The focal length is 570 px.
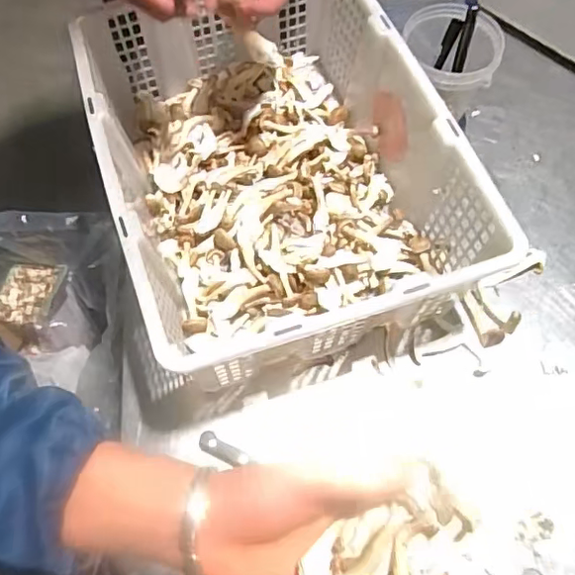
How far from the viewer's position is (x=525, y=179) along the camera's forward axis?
0.790 metres

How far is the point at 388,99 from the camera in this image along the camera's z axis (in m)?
0.738

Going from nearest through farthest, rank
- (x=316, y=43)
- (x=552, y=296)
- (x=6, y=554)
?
(x=6, y=554) → (x=552, y=296) → (x=316, y=43)

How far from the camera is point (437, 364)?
0.667 m

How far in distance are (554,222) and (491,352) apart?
21.7cm

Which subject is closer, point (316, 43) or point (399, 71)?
point (399, 71)

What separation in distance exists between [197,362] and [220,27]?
504 mm

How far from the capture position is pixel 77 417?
0.332 metres

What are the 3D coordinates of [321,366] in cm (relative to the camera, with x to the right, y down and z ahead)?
(3.7, 9.0, 66.0)

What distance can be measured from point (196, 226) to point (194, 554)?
17.67 inches

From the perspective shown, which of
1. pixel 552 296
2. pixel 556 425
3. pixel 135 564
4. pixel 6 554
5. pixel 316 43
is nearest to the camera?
pixel 6 554

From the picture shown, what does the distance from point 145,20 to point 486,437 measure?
655 millimetres

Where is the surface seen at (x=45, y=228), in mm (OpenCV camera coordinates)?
(-439, -108, 996)

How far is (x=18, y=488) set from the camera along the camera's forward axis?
300 mm

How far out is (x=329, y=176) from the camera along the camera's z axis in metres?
0.751

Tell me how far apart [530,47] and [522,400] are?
0.563 meters

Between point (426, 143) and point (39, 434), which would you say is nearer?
point (39, 434)

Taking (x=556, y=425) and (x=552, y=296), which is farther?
(x=552, y=296)

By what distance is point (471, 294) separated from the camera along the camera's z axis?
0.674m

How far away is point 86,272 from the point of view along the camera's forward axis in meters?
1.057

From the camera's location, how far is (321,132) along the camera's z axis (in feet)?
2.480

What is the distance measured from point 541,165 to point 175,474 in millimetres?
684

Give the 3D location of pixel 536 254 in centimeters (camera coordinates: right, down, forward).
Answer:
(30.3, -4.1, 72.2)
